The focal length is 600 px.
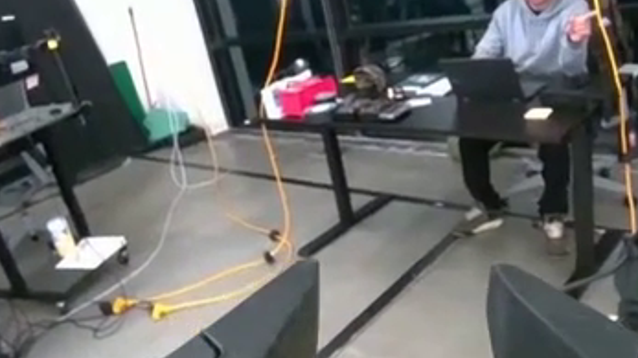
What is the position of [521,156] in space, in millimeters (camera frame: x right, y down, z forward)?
(1265, -137, 3662)

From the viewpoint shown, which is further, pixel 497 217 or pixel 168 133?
pixel 168 133

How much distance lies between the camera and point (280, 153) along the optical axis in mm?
4823

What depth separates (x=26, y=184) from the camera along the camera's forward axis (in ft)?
12.158

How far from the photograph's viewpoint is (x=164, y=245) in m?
3.675

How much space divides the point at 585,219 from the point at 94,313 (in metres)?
2.393

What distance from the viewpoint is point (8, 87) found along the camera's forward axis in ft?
9.298

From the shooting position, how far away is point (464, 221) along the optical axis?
309.3 centimetres

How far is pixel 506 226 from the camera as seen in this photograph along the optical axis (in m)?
2.990

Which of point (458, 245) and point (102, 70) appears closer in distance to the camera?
point (458, 245)

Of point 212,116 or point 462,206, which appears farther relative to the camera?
point 212,116

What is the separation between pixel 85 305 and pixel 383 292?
62.31 inches

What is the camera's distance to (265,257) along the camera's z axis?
324.9cm

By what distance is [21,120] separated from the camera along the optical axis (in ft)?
9.296

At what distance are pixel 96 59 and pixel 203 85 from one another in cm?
93.6

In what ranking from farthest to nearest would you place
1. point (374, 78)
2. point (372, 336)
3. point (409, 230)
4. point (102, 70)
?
point (102, 70) → point (409, 230) → point (374, 78) → point (372, 336)

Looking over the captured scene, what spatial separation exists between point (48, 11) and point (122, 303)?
9.248ft

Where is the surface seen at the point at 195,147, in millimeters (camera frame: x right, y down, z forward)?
(-1099, -279, 5410)

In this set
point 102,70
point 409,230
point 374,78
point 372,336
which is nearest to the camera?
point 372,336

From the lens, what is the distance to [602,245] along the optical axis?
2531 millimetres

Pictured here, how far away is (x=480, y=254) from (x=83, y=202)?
10.291 ft

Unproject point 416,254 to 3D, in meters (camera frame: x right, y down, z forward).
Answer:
(0.491, 0.378, 2.968)

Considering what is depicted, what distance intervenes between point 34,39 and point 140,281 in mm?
1354
